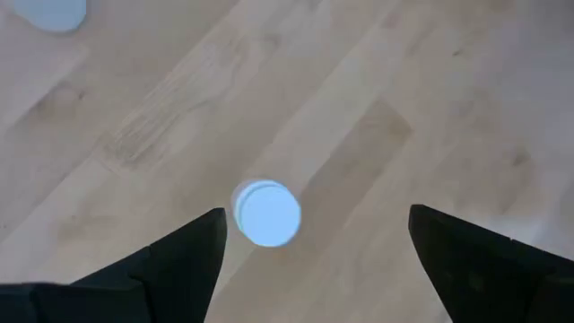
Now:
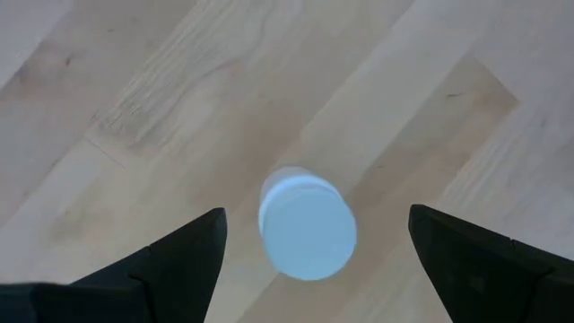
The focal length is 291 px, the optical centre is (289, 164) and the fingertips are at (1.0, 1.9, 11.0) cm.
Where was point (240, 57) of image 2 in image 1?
[216, 98]
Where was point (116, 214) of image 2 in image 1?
[114, 217]
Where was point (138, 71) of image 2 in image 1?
[137, 105]
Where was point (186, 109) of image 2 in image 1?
[174, 135]
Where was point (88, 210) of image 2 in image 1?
[91, 214]
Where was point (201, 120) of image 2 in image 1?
[185, 143]
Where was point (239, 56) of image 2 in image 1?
[215, 97]
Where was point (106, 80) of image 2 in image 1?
[110, 111]
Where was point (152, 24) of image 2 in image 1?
[149, 71]
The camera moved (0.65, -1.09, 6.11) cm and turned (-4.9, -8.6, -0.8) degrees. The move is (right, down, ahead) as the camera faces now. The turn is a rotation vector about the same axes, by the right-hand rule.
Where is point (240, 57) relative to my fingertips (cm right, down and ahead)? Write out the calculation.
Match in image 1: (216, 98)
Lens distortion: small
With the camera's turn undone = (216, 98) rotated by (4.9, 8.6, 0.8) degrees = (261, 73)
Parallax in x = 261 − 240 = 21 px
Pixels from centre = 261 − 289 = -28 px
Depth = (focal length × move right − pixels from centre × move ahead) ÷ parallax = (291 × 0.65 − (-28) × 6.11) ÷ 21 = (189.15 − (-171.08)) ÷ 21 = 360.23 ÷ 21 = 17.2 cm
Right of the camera = (x − centre x) × depth ÷ focal length = (240 − 289) × 17.2 ÷ 291 = -2.9 cm
Down from the camera = (y − centre y) × depth ÷ focal length = (57 − 164) × 17.2 ÷ 291 = -6.3 cm
From the fingertips = (right, down, depth) − fingertips = (-2.9, -6.3, 17.2) − (1.0, 1.9, 11.0) = (-3.9, -8.2, 6.2) cm
Would closing now pinch that exact spot? no
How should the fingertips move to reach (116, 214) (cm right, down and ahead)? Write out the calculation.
Match in image 1: (114, 217)
Lens distortion: small
With the camera's turn undone = (114, 217) rotated by (4.9, 8.6, 0.8) degrees = (170, 187)
Parallax in x = 170 − 116 = 54 px
Pixels from centre = 170 − 289 = -119 px
Depth = (focal length × move right − pixels from centre × move ahead) ÷ parallax = (291 × 0.65 − (-119) × 6.11) ÷ 54 = (189.15 − (-727.09)) ÷ 54 = 916.24 ÷ 54 = 17.0 cm
Right of the camera = (x − centre x) × depth ÷ focal length = (116 − 289) × 17.0 ÷ 291 = -10.1 cm
Down from the camera = (y − centre y) × depth ÷ focal length = (214 − 164) × 17.0 ÷ 291 = 2.9 cm
From the fingertips = (right, down, depth) − fingertips = (-10.1, 2.9, 17.0) − (1.0, 1.9, 11.0) = (-11.1, 1.0, 6.0) cm
Would closing now pinch that exact spot? no
